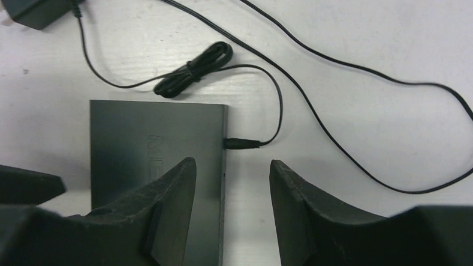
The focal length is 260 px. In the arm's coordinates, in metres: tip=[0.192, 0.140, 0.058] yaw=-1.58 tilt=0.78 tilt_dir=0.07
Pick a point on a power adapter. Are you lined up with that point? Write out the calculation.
Power adapter: pixel (35, 5)
Going straight down, the gripper lands at: (237, 150)
Error right in the image ≈ -0.147 m
Error up in the image ≈ 0.107 m
Image right, in the arm's axes = (cos(yaw), sin(yaw)) = (cos(-1.58), sin(-1.58)) = (-0.009, -1.000)
Image up, in the arm's axes = (-sin(yaw), cos(yaw)) = (1.000, -0.009)
Move = error right · image right + error up · image up = -0.147 · (-0.009, -1.000) + 0.107 · (1.000, -0.009) = (0.108, 0.146) m
Target = tip + move = (0.192, 0.140) + (0.108, 0.146) = (0.300, 0.286) m
Distance to move = √(0.108² + 0.146²) = 0.182 m
Lined up (within 0.02 m)? 0.182 ≥ 0.02, so no
